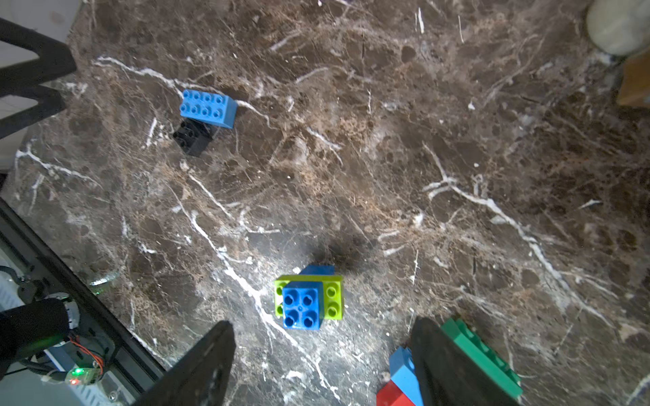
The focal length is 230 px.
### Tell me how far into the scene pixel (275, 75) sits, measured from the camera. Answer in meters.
0.284 meters.

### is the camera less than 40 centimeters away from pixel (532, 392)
yes

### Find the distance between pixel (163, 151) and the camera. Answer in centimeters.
31.7 centimeters or so.

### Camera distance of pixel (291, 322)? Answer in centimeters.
It's 19.1 centimeters away.

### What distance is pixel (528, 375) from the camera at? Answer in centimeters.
Close to 22.1 centimeters.

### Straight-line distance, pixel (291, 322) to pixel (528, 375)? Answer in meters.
Just about 0.238 meters.

